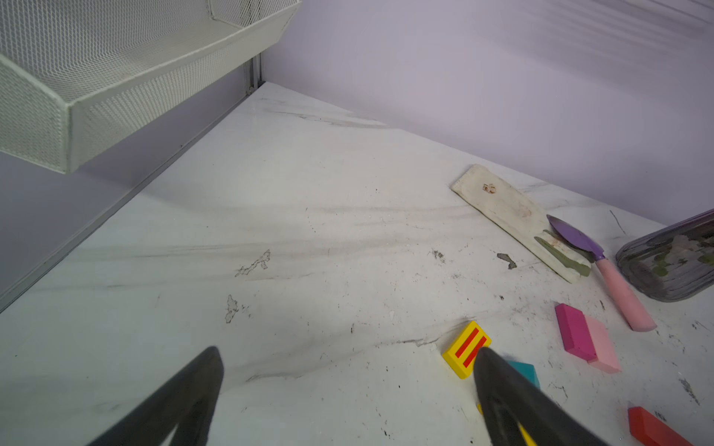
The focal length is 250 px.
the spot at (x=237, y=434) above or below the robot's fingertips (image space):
Below
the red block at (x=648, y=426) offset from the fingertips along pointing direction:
3.4 inches
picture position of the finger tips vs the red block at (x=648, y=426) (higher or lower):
Higher
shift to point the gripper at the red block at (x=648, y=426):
Right: 12.8 inches, down: 8.8 inches
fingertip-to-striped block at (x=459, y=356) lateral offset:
Right: 4.7 inches
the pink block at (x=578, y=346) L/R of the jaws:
Right
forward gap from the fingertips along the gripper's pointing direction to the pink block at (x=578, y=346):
5.9 inches
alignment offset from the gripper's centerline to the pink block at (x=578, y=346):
Right: 11.4 inches, down: 7.3 inches
